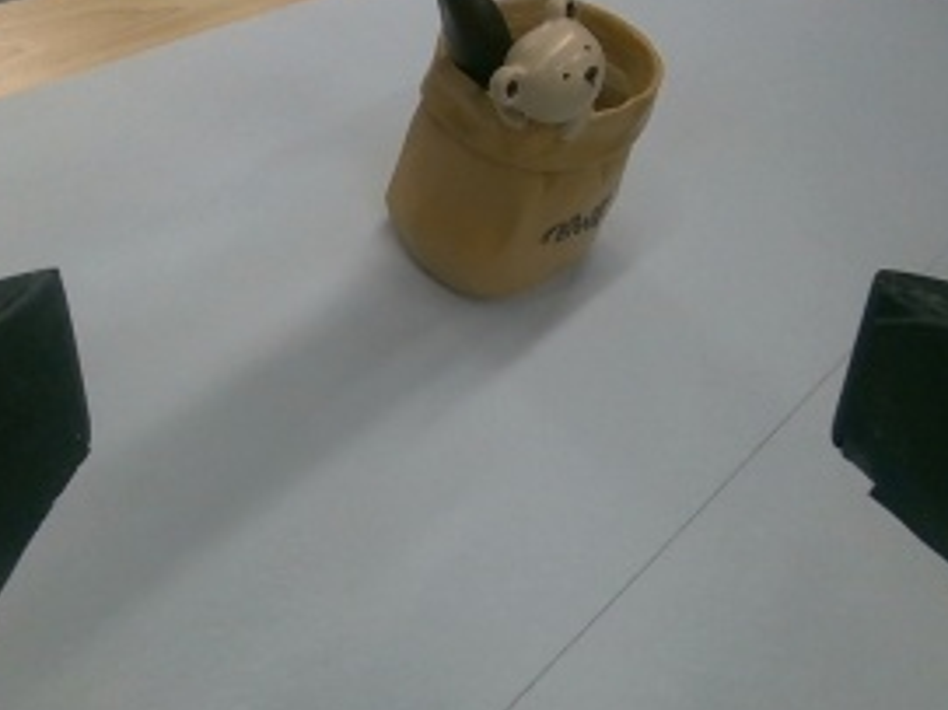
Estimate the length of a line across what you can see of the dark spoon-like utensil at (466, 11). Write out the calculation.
Physical size ≈ 1.5 cm
Edge pixels: (441, 20), (495, 2)
Size in the image = √((495 - 441)² + (20 - 2)²) = 57 px
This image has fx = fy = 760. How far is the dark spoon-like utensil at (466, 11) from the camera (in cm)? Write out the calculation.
Depth = focal length × physical size / size in the image = 760 × 1.5 / 57 = 20.0 cm
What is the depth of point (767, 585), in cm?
23.0
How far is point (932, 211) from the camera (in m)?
0.36
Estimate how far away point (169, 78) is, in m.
0.33
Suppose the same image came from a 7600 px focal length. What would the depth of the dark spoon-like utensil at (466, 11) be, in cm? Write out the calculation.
Depth = focal length × physical size / size in the image = 7600 × 1.5 / 57 = 200.0 cm
